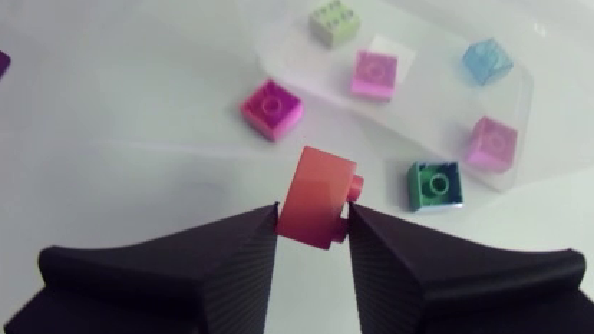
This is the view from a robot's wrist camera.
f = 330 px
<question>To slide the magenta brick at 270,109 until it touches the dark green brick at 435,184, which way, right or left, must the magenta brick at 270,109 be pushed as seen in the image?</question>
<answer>right</answer>
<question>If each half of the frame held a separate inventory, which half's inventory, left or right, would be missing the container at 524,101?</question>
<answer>left</answer>
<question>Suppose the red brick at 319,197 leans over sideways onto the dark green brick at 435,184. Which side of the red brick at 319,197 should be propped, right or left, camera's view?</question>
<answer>right</answer>
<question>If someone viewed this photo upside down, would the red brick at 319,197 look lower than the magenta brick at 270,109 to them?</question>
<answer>no</answer>
